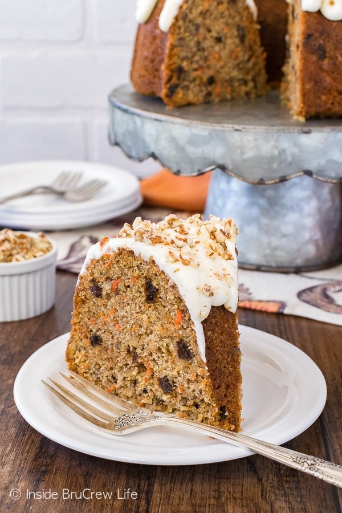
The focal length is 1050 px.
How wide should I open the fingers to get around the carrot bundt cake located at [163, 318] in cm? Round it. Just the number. 9
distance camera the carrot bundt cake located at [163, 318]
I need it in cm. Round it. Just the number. 56
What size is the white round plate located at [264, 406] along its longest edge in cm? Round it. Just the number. 16
